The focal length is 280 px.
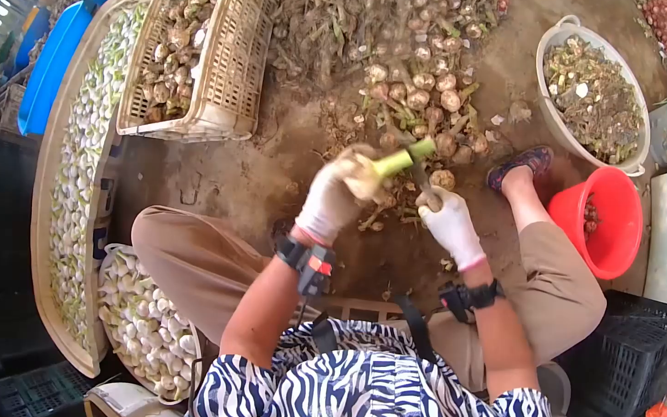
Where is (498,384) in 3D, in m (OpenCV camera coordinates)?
(0.239, 0.278, 0.314)

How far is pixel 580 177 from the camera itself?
26.29 inches

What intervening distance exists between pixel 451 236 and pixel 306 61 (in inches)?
25.04

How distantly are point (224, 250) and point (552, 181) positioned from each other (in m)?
0.933

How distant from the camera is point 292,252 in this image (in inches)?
15.29

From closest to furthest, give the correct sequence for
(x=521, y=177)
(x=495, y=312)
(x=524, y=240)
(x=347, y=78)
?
(x=495, y=312) < (x=524, y=240) < (x=521, y=177) < (x=347, y=78)

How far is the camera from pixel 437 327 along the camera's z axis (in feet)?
1.502

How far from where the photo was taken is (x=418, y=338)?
45.0 cm

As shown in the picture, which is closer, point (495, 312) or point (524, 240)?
point (495, 312)

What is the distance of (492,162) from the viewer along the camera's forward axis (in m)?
0.709

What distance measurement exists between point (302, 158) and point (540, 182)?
694mm

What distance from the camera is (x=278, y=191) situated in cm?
79.5

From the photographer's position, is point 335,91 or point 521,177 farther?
point 335,91

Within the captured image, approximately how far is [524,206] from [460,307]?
0.338 metres

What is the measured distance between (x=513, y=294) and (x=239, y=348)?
0.465 m

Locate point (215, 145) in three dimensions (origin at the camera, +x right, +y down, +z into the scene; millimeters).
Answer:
(-387, -197, 839)

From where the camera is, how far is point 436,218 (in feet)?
1.319

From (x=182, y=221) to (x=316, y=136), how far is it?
1.546 ft

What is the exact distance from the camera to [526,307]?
0.369 metres

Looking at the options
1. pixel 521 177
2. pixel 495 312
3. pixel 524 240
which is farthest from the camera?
pixel 521 177

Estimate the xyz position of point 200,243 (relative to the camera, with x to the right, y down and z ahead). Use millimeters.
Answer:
(-226, 58, 432)

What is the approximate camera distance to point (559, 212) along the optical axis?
566mm
